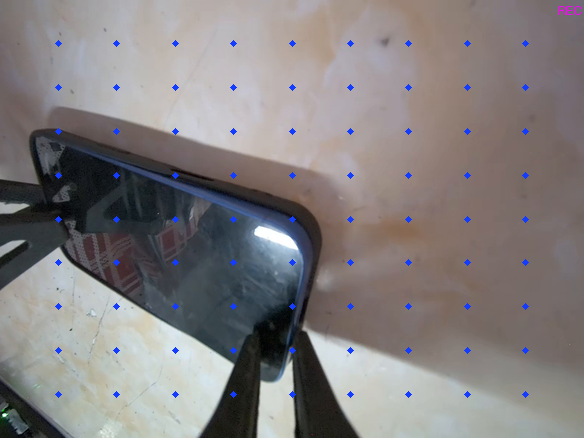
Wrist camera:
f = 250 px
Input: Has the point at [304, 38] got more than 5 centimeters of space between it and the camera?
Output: yes
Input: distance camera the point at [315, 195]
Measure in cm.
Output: 8.1
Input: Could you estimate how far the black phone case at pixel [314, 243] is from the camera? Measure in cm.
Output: 8.1
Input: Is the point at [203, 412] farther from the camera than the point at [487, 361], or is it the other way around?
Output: point at [203, 412]
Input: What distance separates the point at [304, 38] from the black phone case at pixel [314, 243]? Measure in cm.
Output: 5.6
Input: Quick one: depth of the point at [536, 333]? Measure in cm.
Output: 7.4
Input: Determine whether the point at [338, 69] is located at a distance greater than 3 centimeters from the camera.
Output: yes
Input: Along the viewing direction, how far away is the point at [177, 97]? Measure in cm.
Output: 8.5
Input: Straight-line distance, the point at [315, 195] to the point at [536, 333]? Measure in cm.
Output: 7.1
